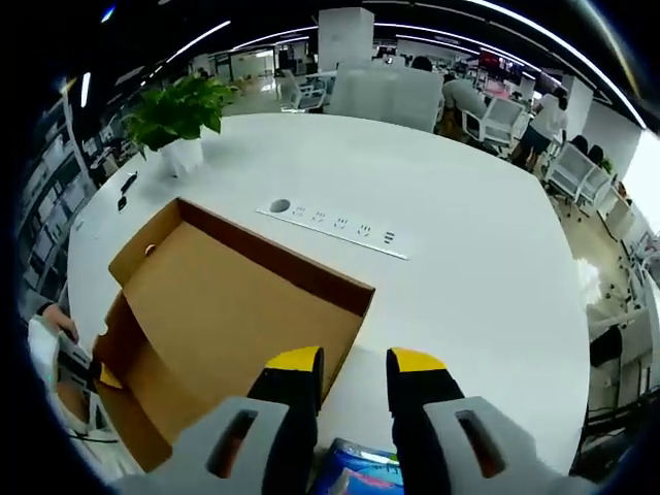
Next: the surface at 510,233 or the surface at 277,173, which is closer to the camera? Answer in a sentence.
Of the surface at 510,233 and the surface at 277,173, the lower depth value goes to the surface at 510,233.
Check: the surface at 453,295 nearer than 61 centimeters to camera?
Yes.
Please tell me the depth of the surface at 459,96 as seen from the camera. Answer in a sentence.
Along the camera's viewing axis, the surface at 459,96 is 174.0 centimeters out.
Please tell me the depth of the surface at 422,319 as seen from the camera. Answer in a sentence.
Along the camera's viewing axis, the surface at 422,319 is 26.3 centimeters out.
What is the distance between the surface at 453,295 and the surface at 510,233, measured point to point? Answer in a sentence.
Measured point to point, the surface at 453,295 and the surface at 510,233 are 23.5 centimeters apart.
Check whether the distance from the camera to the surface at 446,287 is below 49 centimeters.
Yes.
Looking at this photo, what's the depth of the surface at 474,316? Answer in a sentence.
The depth of the surface at 474,316 is 26.1 centimeters.
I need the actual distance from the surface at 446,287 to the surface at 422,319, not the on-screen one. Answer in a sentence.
The estimated distance from the surface at 422,319 to the surface at 446,287 is 6.6 centimeters.
